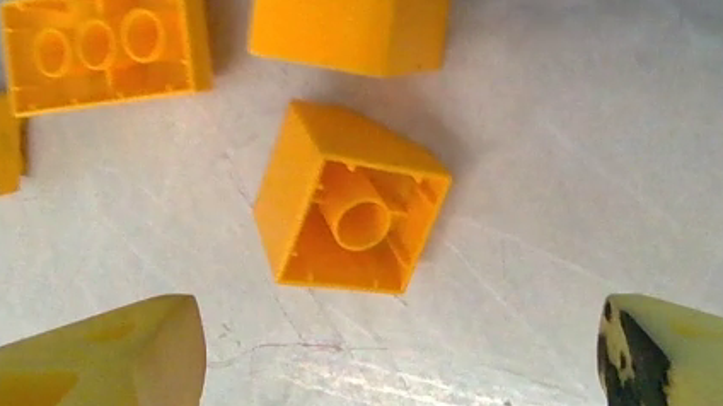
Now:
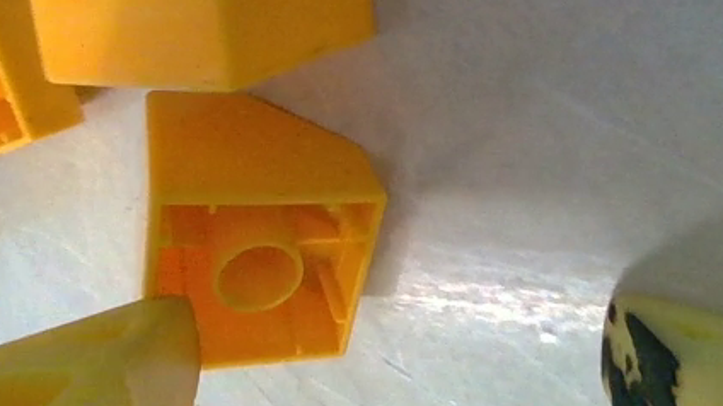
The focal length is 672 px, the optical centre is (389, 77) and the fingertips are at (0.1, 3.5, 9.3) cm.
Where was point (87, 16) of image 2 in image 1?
[298, 20]
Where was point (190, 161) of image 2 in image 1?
[335, 129]
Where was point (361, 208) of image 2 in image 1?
[433, 184]
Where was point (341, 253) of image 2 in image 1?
[414, 215]
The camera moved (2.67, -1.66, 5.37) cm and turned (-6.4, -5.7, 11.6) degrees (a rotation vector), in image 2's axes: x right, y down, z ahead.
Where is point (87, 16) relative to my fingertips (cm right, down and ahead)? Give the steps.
Match in image 1: (298, 20)
Lens distortion: small
Without the rotation = (298, 20) rotated by (6.4, 5.7, -11.6) degrees = (347, -42)
Shift in x = 347 − 87 = 260 px
Pixels from centre = 347 − 389 = -42 px
Depth = (focal length × move right − pixels from centre × move ahead) / shift = (672 × 2.67 − (-42) × 5.37) / 260 = (1794.24 − (-225.54)) / 260 = 2019.78 / 260 = 7.8 cm
Right of the camera = (x − centre x) × depth / focal length = (87 − 389) × 7.8 / 672 = -3.5 cm
Down from the camera = (y − centre y) × depth / focal length = (16 − 77) × 7.8 / 672 = -0.7 cm
Offset = (right, down, depth) − fingertips = (-3.5, -0.7, 7.8) − (0.1, 3.5, 9.3) = (-3.6, -4.2, -1.5) cm
If I closed now, would that point be between the fingertips? no
